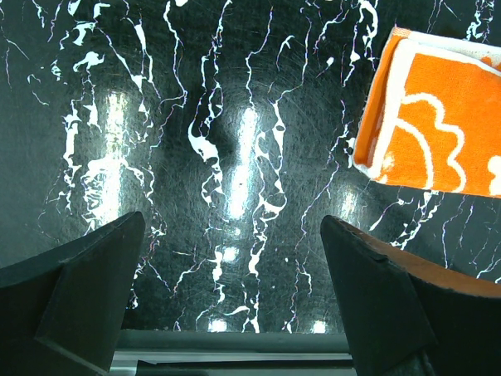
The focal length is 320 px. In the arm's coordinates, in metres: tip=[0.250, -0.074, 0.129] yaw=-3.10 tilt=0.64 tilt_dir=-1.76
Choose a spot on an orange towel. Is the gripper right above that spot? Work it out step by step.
Orange towel: at (430, 134)
Going straight down, the gripper lands at: (209, 167)
Gap right in the image ≈ 0.188 m
Gap up in the image ≈ 0.027 m
Image right, in the arm's axes = (cos(yaw), sin(yaw)) = (cos(-3.10), sin(-3.10)) = (-0.999, -0.042)
Image up, in the arm's axes = (-sin(yaw), cos(yaw)) = (0.042, -0.999)
Move = gap right × image right + gap up × image up = 0.188 × (-0.999, -0.042) + 0.027 × (0.042, -0.999) = (-0.187, -0.035) m
Target = tip + move = (0.250, -0.074) + (-0.187, -0.035) = (0.063, -0.109) m
Length of the move = √((-0.187)² + (-0.035)²) = 0.190 m
Lined up (within 0.02 m)? 0.190 ≥ 0.02, so no
